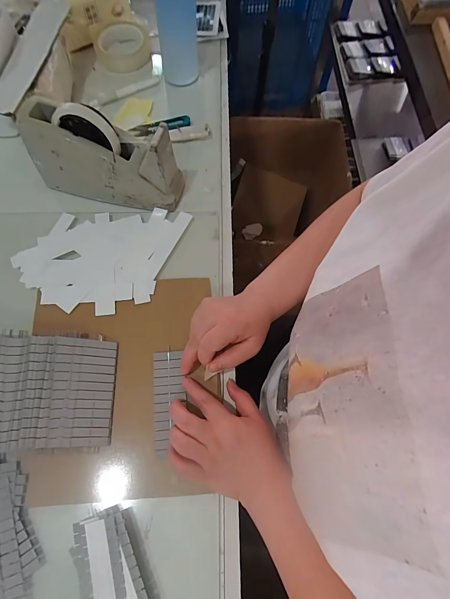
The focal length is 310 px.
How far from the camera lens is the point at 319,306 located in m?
0.315

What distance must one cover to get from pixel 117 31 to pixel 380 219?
67.7 centimetres

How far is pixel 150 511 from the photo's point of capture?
0.314m

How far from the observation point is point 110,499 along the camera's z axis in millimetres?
313

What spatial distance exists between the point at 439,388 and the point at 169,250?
0.364 metres

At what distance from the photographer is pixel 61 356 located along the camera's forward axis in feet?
1.166

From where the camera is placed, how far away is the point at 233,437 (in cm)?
31.5

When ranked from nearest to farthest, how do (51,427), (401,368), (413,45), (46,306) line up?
(401,368) < (51,427) < (46,306) < (413,45)

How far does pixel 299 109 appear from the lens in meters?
1.623

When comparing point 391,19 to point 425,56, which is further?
point 391,19

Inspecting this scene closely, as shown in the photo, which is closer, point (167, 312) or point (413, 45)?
point (167, 312)

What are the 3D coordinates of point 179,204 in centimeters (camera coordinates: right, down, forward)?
(-7.2, -13.5, 49.9)

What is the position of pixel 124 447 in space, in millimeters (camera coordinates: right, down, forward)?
(-117, 177, 334)

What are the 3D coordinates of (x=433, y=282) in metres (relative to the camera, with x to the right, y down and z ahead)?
(0.144, -0.006, 0.231)

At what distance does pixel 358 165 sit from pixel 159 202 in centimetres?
81.0

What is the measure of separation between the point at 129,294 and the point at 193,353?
13.5cm

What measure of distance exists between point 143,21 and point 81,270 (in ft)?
1.925

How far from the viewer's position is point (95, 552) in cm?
27.6

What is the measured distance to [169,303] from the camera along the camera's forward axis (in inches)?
16.67

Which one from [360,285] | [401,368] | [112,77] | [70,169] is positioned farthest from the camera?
[112,77]

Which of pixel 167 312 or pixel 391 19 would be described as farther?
pixel 391 19

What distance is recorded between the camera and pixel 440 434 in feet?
0.618

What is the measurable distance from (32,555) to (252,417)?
0.274m
